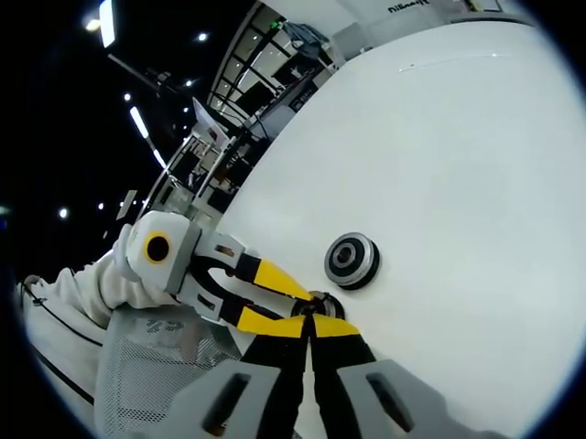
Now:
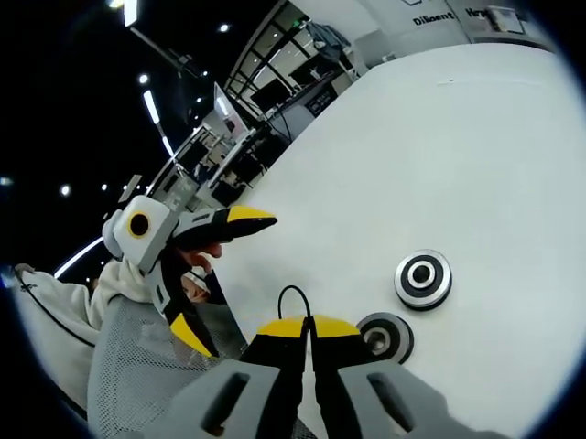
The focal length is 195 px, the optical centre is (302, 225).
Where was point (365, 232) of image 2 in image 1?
[314, 223]
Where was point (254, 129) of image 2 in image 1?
[234, 137]
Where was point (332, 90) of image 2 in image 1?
[314, 87]
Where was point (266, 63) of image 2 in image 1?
[249, 67]
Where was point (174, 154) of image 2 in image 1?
[167, 165]
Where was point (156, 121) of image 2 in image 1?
[145, 135]
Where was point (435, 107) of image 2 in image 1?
[391, 95]
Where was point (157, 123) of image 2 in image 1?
[146, 137]
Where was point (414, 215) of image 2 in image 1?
[354, 202]
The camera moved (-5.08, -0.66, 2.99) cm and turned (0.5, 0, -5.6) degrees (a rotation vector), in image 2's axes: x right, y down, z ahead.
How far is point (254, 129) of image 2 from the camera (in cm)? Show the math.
In image 1: (234, 137)
Lens distortion: too large to triangulate
Depth by eye: about 62.6 cm
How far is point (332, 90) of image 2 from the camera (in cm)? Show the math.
In image 1: (314, 87)
Lens distortion: too large to triangulate
Depth by eye: about 182.7 cm
